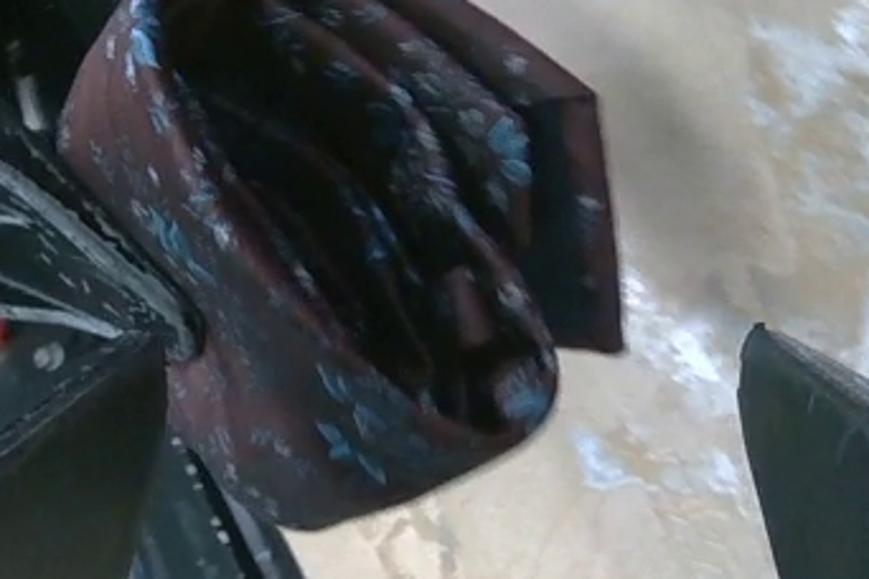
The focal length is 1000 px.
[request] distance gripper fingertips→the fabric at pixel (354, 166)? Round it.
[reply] 0.04 m.
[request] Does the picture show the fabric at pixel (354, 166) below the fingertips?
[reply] No.
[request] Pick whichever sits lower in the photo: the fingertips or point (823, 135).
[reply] The fingertips.
